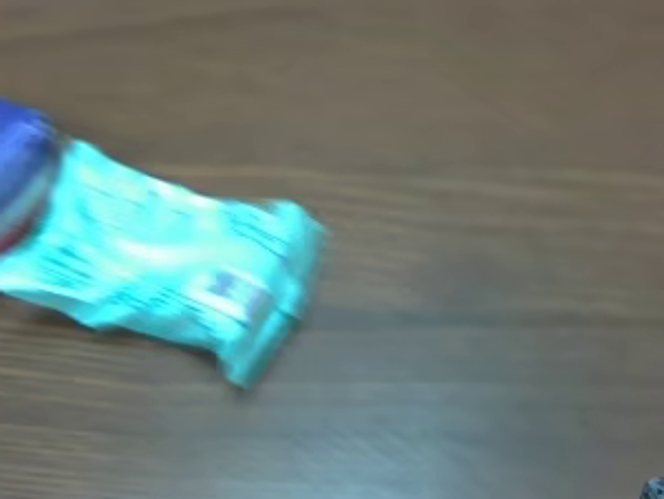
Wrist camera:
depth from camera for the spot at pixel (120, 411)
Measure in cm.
27.6 cm
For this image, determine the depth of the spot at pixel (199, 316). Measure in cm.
26.7 cm
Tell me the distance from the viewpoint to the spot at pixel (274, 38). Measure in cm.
39.2 cm
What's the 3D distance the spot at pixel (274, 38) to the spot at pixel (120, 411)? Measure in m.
0.220 m
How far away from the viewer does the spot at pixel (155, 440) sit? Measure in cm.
26.9 cm
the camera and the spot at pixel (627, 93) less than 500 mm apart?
yes
